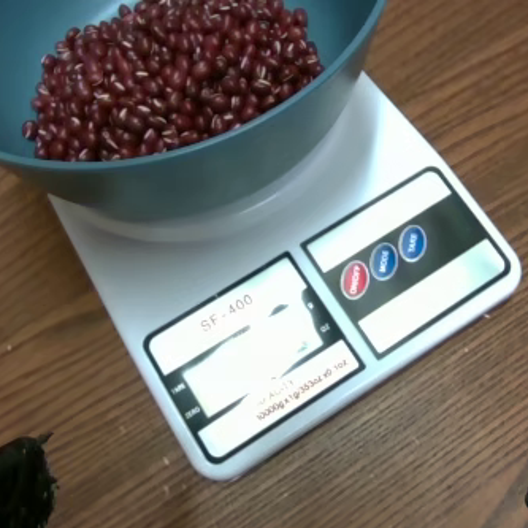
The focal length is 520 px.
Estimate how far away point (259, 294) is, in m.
0.205
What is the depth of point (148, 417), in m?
0.209
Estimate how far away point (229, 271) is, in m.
0.208
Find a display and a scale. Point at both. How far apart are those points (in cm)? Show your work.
Display: at (254, 354), depth ~ 19.8 cm
Scale: at (278, 298), depth ~ 20.4 cm
Difference in the image plane ~ 2.3 cm
Depth difference = 20.4 - 19.8 = 0.6 cm
Total distance = sqrt(difference in the image plane**2 + depth difference**2) = sqrt(2.3**2 + 0.6**2) = 2.4 cm
